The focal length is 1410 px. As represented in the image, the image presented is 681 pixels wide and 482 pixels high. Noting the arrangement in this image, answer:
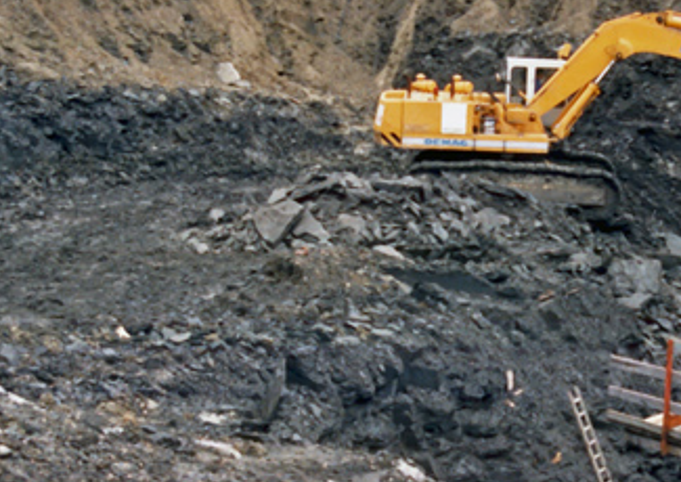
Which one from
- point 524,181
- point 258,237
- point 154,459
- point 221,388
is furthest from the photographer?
point 524,181

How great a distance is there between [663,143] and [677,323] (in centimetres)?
596

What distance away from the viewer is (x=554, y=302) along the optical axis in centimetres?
1602

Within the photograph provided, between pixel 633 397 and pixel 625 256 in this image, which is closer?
pixel 633 397

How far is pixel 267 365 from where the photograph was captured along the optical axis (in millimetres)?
13367

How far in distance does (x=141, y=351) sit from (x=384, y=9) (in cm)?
1758

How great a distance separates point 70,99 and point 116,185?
6.76ft

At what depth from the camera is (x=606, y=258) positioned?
17724mm

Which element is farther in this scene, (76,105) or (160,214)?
(76,105)

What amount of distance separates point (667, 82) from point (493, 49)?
16.3 ft

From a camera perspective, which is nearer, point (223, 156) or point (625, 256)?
point (625, 256)

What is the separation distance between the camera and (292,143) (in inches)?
955

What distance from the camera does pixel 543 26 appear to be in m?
27.0

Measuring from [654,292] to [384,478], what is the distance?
709 centimetres

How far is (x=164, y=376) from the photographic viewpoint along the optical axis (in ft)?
42.2

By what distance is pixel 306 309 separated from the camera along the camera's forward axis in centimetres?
1458

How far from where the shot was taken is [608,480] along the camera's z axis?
13.7m

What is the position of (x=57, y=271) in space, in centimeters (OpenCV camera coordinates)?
(-329, 36, 1684)

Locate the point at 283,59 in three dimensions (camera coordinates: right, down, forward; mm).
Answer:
(-1102, -3588, 28283)

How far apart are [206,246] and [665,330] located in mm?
5557

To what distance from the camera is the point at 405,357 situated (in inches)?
559

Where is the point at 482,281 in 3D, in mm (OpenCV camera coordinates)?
(1638, 470, 16130)

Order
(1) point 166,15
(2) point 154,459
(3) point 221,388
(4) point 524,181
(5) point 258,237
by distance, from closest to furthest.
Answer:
(2) point 154,459 → (3) point 221,388 → (5) point 258,237 → (4) point 524,181 → (1) point 166,15
